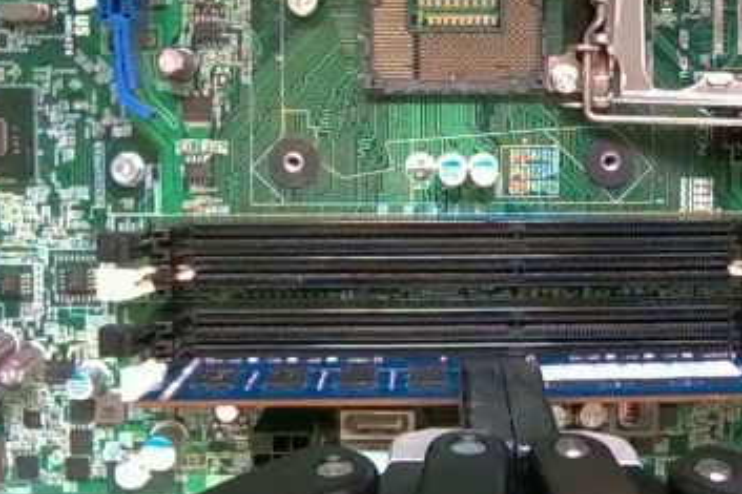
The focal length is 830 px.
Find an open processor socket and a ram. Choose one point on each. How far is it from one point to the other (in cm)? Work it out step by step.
Open processor socket: at (452, 5), depth ≈ 19.6 cm
Ram: at (318, 377), depth ≈ 18.4 cm
Difference across the image ≈ 8.9 cm
Depth difference = 19.6 − 18.4 = 1.2 cm
Total distance = √(difference across the image² + depth difference²) = √(8.9² + 1.2²) = 9.0 cm
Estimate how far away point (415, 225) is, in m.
0.19
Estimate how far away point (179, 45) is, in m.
0.20
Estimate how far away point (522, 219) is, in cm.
19.4
